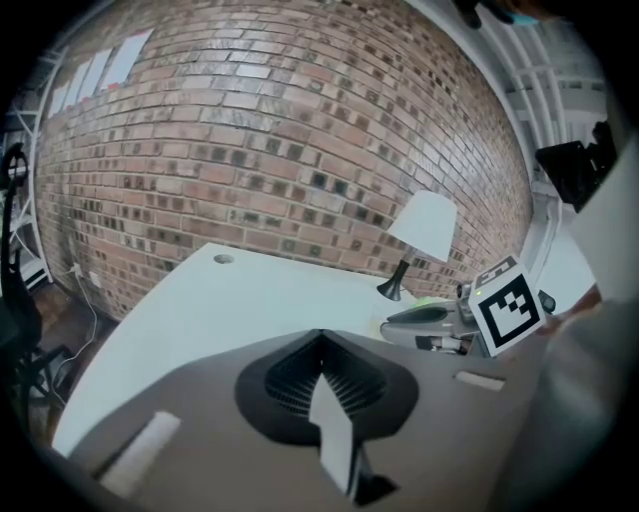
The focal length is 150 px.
Input: What's the spatial distance between the brick wall @ (261, 150) and the spot at pixel (231, 288)?
a) 686mm b) 228mm c) 131mm d) 395mm
Output: d
Input: From where this photo was taken, how far away is the brick wall @ (261, 150)?
a) 229mm b) 381mm
Output: b
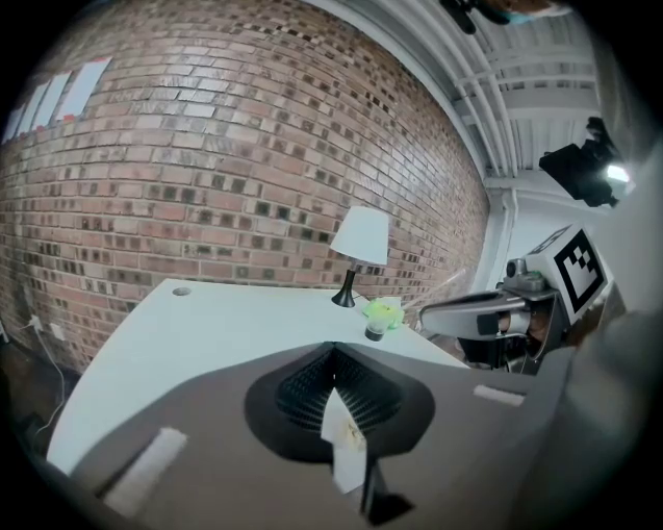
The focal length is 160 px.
Input: What's the spatial distance between the brick wall @ (208, 175) and the spot at pixel (332, 355)?
a) 396mm b) 258mm c) 929mm d) 607mm
Output: d
Input: From where this photo was taken, how far away is the spot at pixel (332, 355)?
a) 25mm b) 50mm c) 13mm d) 100mm
Output: d
